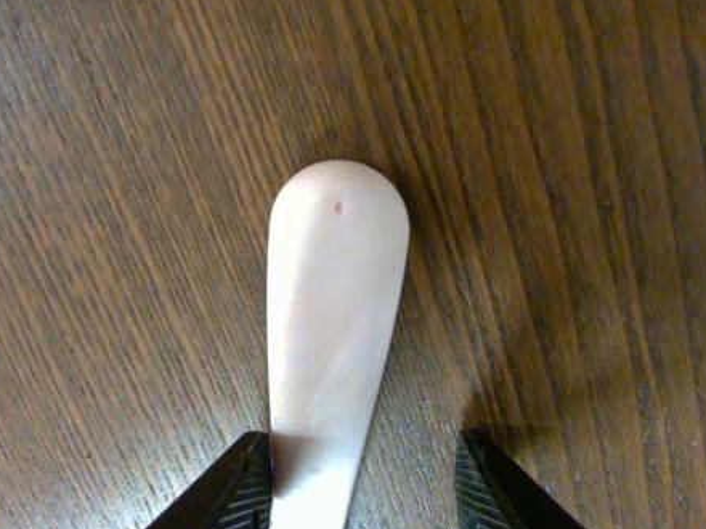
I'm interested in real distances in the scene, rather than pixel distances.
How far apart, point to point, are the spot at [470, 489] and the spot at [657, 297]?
2 in.

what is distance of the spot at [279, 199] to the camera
3 in.

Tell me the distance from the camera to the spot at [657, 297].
3 in.

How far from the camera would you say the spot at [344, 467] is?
4 in.

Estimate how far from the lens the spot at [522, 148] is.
3 in.

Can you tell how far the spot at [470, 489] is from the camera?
3 in.

